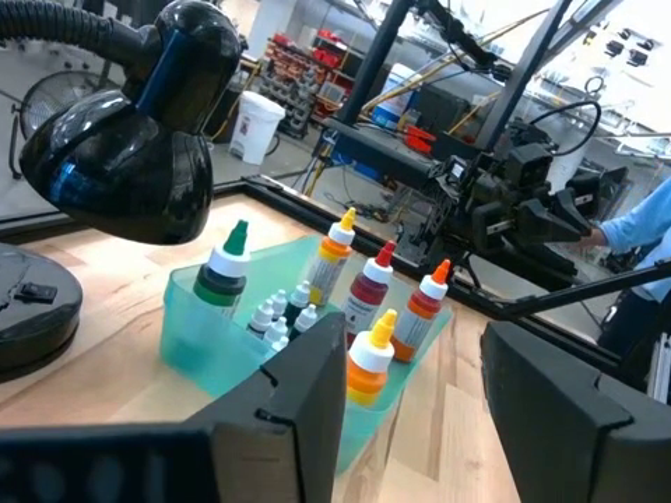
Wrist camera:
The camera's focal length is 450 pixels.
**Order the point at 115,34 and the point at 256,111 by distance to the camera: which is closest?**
the point at 115,34

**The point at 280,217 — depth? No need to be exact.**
761 mm

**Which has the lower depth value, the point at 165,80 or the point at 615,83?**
the point at 165,80

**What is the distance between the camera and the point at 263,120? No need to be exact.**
3238 mm

